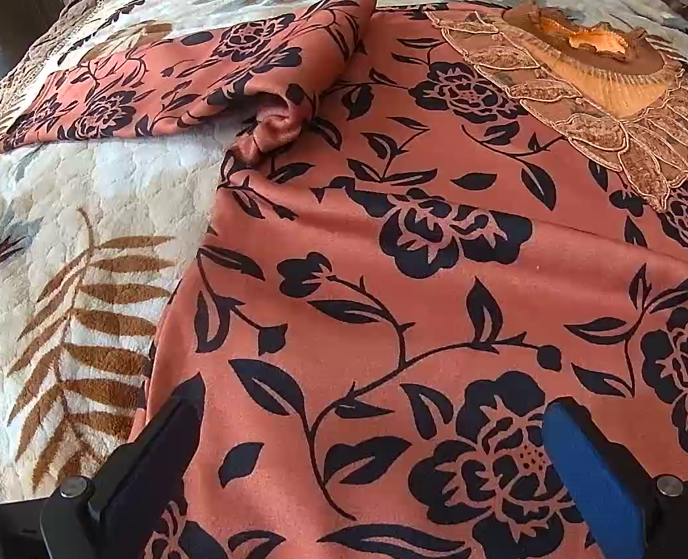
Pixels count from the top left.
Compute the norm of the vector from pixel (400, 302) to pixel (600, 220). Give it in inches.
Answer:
about 4.6 inches
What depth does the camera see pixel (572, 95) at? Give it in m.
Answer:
about 0.227 metres
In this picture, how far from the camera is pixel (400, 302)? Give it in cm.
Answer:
about 16.3 centimetres
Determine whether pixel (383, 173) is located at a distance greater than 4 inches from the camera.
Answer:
yes
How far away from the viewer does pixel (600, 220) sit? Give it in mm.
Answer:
about 178 millimetres
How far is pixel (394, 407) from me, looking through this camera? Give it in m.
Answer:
about 0.140 metres
